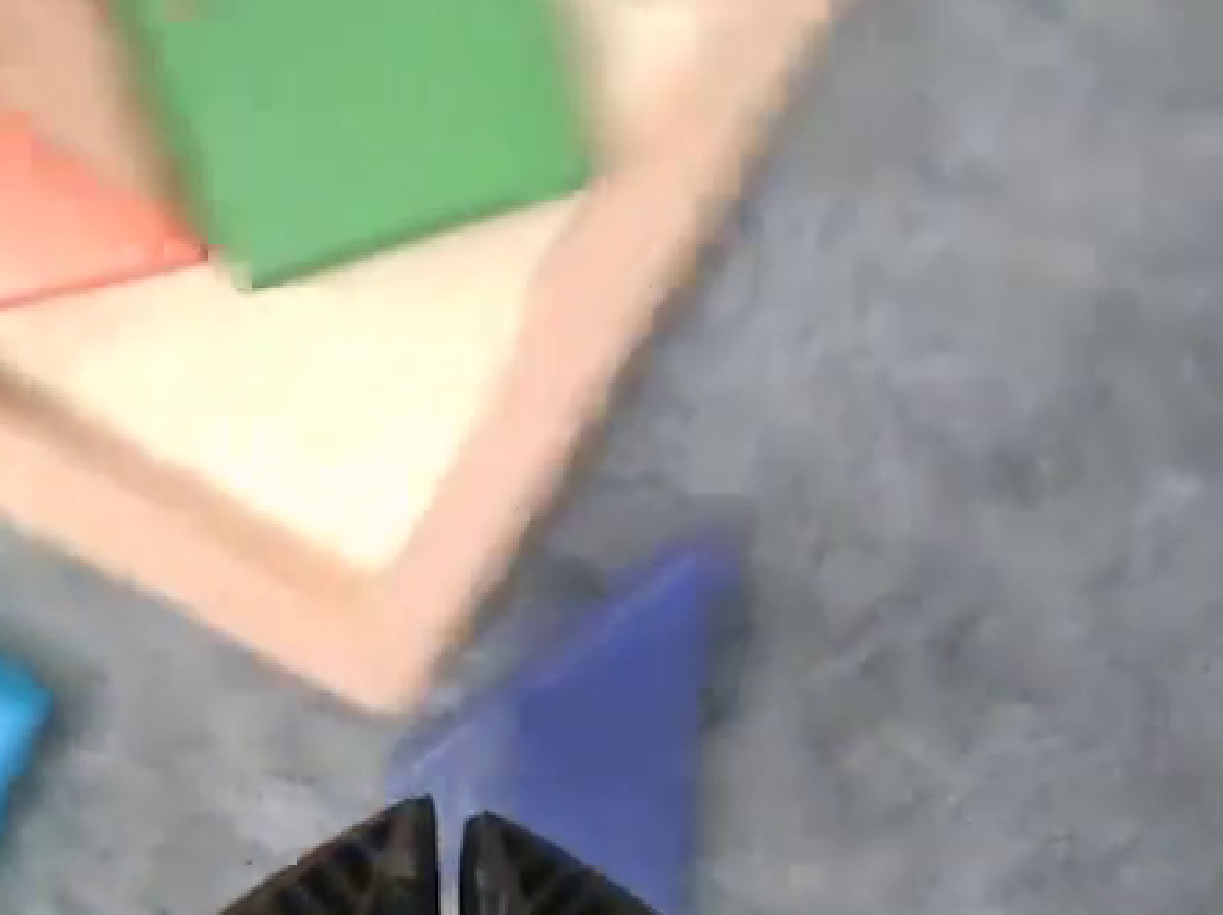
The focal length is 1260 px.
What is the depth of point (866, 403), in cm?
13.8
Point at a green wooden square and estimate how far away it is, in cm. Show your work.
Pixel: (348, 117)
Opposite edges: (164, 139), (556, 27)
Size in the image = sqrt((556 - 164)**2 + (139 - 27)**2) = 408 px
Real size ~ 3.7 cm
Distance = focal length * real size / size in the image = 1260 * 3.7 / 408 = 11.4 cm
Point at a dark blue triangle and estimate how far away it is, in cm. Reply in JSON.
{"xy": [578, 747], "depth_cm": 14.3}
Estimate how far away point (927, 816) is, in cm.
15.7
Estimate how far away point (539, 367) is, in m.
0.129
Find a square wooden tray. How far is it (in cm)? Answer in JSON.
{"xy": [311, 461], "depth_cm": 13.3}
